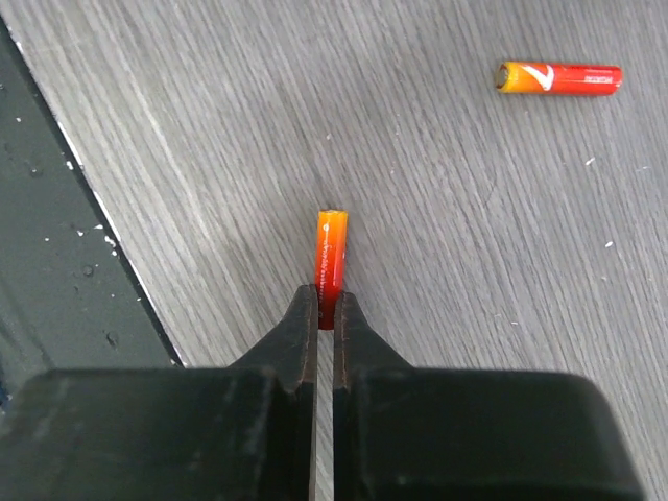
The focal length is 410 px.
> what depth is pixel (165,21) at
Maybe 5.3 in.
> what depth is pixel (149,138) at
Maybe 5.5 in.
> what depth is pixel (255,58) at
Maybe 5.5 in.
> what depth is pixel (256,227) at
Maybe 5.8 in.
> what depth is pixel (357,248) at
Maybe 6.0 in.
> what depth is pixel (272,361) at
Maybe 3.2 in.
